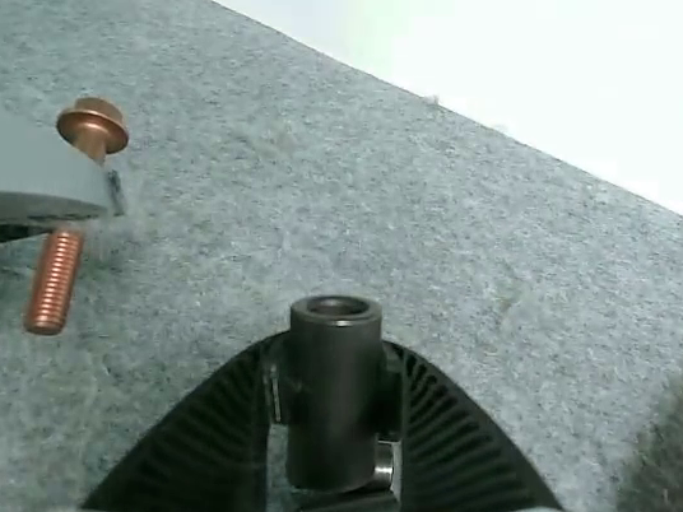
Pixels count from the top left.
From the camera, how far is point (306, 106)? In centimetres, please. 43.2
Looking at this photo, what's the depth of point (381, 296)? In centimetres, please. 28.9
depth of point (175, 88)
In centimetres, please. 42.1
Distance of point (381, 296) relative to point (306, 106)? In centimetres, please. 20.1
camera to point (463, 434) distance pls
In centimetres, please. 9.5
depth of point (500, 497)
In centimetres, please. 8.2
